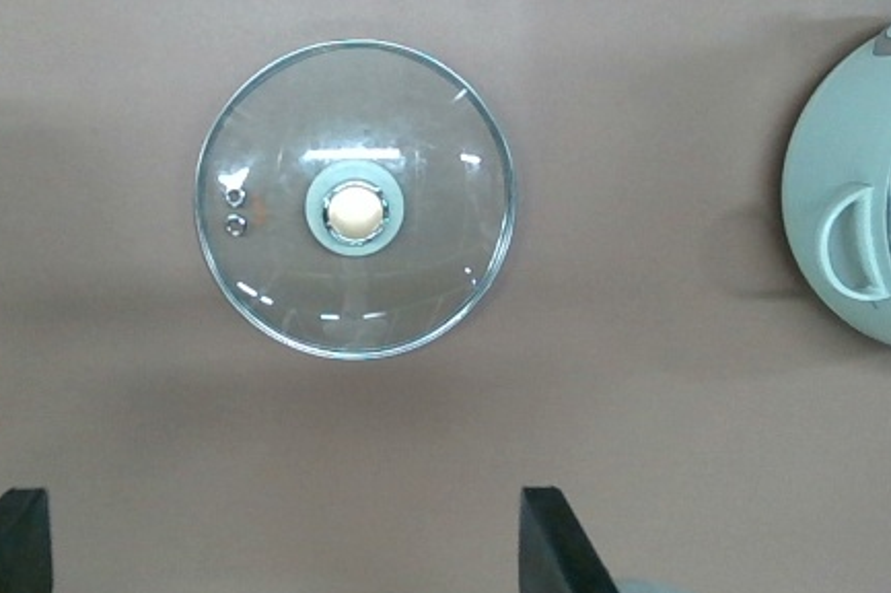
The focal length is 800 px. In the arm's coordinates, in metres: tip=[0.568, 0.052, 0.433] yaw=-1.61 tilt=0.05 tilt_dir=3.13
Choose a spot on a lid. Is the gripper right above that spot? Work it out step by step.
Lid: pixel (354, 202)
Going straight down, the gripper lands at: (322, 217)
Offset right in the image: about 0.023 m
Offset up in the image: about 0.012 m
Image right, in the arm's axes = (cos(yaw), sin(yaw)) = (cos(-1.61), sin(-1.61)) = (-0.039, -0.999)
Image up, in the arm's axes = (-sin(yaw), cos(yaw)) = (0.999, -0.039)
Move = offset right * image right + offset up * image up = 0.023 * (-0.039, -0.999) + 0.012 * (0.999, -0.039) = (0.011, -0.023) m
New position = tip + move = (0.568, 0.052) + (0.011, -0.023) = (0.579, 0.029) m
Length of the move = sqrt(0.011^2 + (-0.023)^2) = 0.025 m
Lined up (within 0.02 m)? 0.025 >= 0.02, so no
